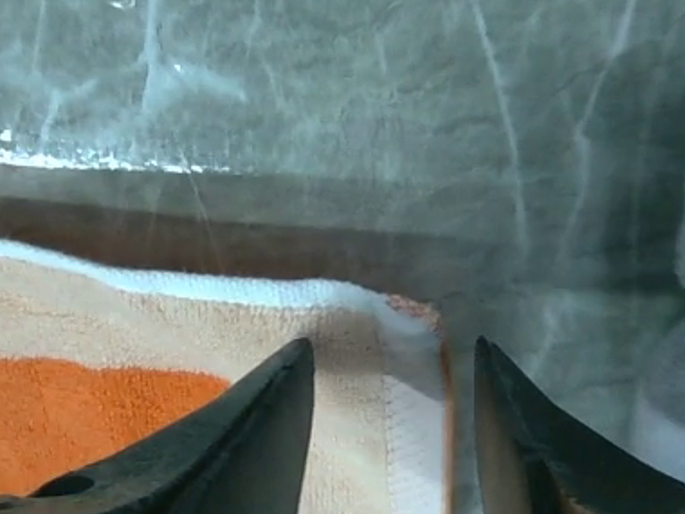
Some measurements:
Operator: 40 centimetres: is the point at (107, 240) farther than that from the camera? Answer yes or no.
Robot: no
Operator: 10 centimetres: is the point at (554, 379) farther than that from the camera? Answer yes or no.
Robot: yes
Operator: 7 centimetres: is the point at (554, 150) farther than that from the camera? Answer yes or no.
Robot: yes
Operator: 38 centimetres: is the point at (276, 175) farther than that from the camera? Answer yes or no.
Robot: no
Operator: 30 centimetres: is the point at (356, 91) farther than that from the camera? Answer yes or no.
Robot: no
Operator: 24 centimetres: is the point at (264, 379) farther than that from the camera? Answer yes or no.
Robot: no
